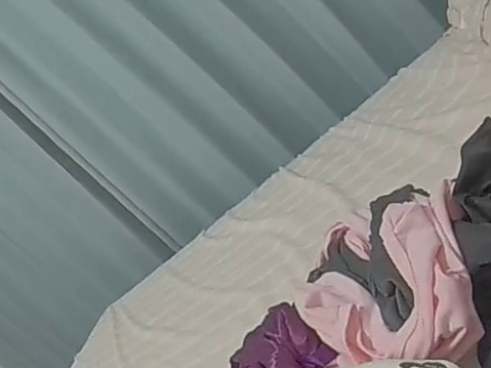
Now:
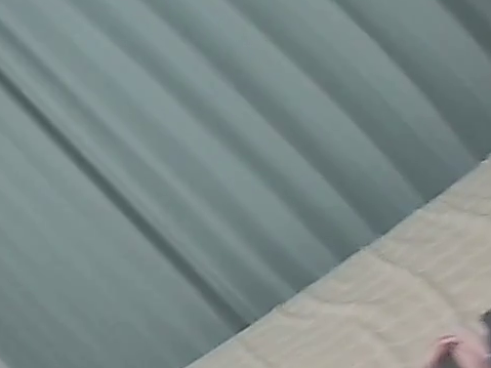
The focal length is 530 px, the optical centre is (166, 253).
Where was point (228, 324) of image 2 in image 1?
[155, 253]
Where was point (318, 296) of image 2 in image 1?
[237, 217]
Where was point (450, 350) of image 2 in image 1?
[340, 236]
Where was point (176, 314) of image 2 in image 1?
[106, 246]
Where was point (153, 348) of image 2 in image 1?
[87, 286]
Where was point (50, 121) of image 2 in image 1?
out of view
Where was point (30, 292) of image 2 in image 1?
out of view
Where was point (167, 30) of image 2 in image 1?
out of view
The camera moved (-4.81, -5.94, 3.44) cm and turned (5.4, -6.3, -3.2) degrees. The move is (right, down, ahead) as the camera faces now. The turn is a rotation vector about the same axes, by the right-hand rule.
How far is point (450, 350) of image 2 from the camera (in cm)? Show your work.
Match in image 1: (340, 236)
Lens distortion: too large to triangulate
Depth ~ 54.8 cm
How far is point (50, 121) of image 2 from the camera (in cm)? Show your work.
Match in image 1: out of view, so can't triangulate
Depth ~ 203.7 cm
